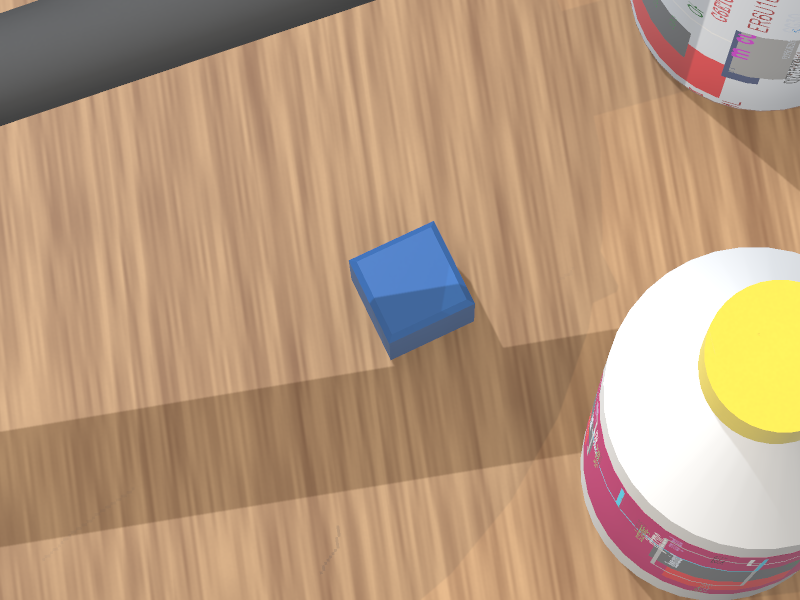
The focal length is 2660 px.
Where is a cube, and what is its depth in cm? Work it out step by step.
Position in the image: (412, 290)
Edges: (389, 241), (435, 338)
Span in the image = √((435 - 389)² + (338 - 241)²) = 107 px
Real span ≈ 2.7 cm
Depth = focal length × real span / span in the image = 2660 × 2.7 / 107 = 67.1 cm
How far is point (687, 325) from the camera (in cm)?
53.7
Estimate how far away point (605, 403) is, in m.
0.552
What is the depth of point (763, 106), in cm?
65.6
